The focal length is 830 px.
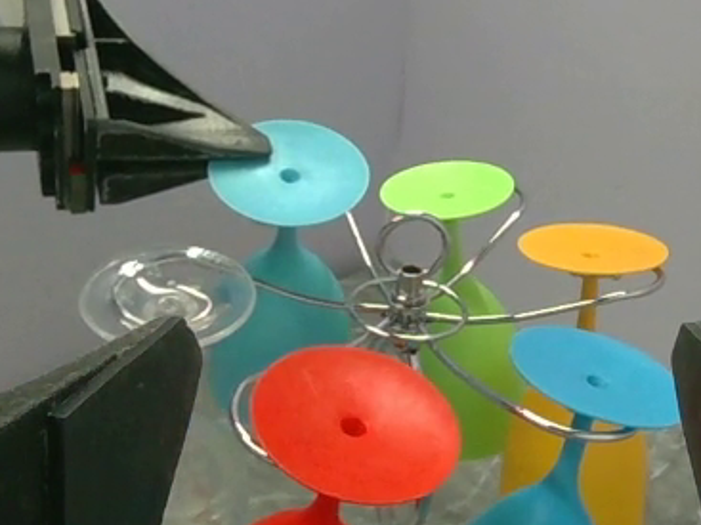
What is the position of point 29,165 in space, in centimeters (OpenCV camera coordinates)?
(-26.9, -8.4, 74.4)

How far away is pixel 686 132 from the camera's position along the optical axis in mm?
737

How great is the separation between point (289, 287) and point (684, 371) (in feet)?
1.033

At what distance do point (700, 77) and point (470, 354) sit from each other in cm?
46.0

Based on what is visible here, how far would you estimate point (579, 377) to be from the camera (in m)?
0.321

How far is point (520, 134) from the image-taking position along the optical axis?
0.891 m

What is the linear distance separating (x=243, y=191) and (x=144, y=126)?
54mm

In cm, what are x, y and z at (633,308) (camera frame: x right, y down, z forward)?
(29.5, 4.8, 83.6)

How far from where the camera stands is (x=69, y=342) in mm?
847

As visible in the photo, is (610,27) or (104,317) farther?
(610,27)

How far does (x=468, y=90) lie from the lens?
93.1 centimetres

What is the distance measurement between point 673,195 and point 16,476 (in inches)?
29.94

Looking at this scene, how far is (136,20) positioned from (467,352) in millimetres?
498

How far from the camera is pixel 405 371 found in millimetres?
322

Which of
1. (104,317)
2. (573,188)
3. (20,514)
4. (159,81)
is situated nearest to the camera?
(20,514)

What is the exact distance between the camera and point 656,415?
299 millimetres

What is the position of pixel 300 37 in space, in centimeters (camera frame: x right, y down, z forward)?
(-4.9, -23.6, 87.5)

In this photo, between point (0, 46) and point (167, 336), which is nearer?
point (167, 336)

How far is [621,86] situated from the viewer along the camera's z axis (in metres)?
0.777

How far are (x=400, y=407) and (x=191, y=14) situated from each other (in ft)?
1.889

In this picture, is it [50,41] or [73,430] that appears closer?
[73,430]

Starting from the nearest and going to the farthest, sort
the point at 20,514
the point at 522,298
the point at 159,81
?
the point at 20,514, the point at 159,81, the point at 522,298

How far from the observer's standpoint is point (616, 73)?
2.555 feet
